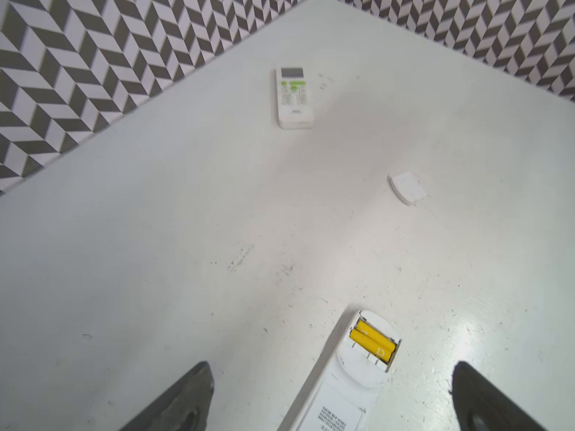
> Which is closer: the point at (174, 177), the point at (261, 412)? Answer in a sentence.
The point at (261, 412) is in front.
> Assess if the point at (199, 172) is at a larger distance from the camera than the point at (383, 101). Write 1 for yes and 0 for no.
0
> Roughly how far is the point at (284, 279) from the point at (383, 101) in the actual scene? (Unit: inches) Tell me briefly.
13.8 inches or so.
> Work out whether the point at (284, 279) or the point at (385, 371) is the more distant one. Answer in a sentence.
The point at (284, 279) is the farther one.
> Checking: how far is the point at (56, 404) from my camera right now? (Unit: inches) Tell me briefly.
Around 9.6 inches.
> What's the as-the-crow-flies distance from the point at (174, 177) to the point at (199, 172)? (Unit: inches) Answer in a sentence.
It's about 1.3 inches.
